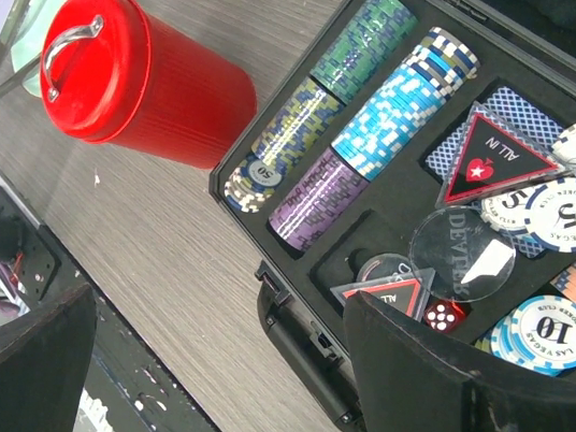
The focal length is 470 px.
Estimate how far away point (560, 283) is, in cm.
24.4
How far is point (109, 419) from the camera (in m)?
0.529
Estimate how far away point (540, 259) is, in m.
0.256
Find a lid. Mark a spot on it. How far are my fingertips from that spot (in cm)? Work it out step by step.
Where the fingertips would meet: pixel (218, 300), depth ≈ 14.9 cm
Lid: pixel (95, 56), depth ≈ 32.0 cm
Ahead = object depth - fingertip depth = 32.0 - 14.9 = 17.1 cm
Right of the fingertips ≈ -8.9 cm
Down from the fingertips ≈ -14.8 cm
Straight-line distance = sqrt(ahead^2 + right^2 + down^2) = sqrt(17.1^2 + (-8.9)^2 + (-14.8)^2) = 24.3 cm
